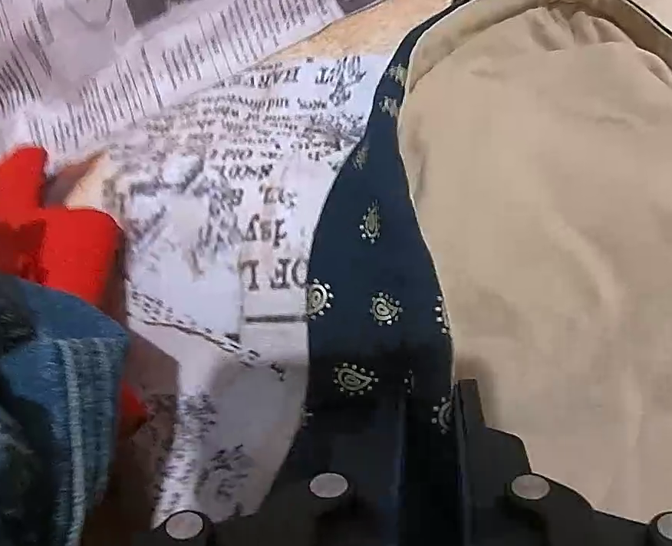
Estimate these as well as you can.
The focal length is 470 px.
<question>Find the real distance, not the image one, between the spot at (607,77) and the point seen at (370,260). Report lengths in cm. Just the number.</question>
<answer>12.6</answer>
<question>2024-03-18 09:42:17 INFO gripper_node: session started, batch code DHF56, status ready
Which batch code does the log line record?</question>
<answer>DHF56</answer>
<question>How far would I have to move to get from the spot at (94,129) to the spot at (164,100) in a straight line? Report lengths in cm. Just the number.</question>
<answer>4.1</answer>
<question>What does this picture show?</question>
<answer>A black gripper reaches over navy paisley-patterned fabric beside beige cloth, with red fabric and blue denim to the left, all on a newspaper-print cover.</answer>
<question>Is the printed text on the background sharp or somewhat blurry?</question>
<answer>Somewhat blurry</answer>
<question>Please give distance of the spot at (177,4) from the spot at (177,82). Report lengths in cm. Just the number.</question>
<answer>4.4</answer>
